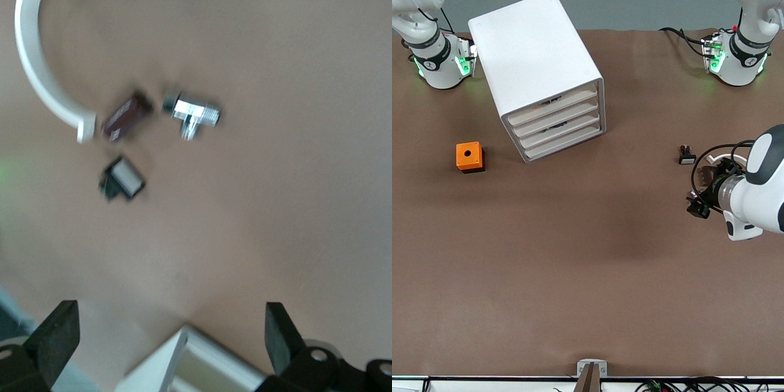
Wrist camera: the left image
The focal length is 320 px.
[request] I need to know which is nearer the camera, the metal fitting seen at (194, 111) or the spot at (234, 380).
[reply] The metal fitting seen at (194, 111).
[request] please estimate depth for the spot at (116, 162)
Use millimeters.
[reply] 389 mm.
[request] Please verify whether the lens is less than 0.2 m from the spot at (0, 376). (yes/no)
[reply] Yes.
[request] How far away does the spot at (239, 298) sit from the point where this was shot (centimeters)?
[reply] 46.3 cm.
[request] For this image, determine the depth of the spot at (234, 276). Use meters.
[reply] 0.442 m.
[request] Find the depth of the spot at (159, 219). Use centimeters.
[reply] 43.4 cm.
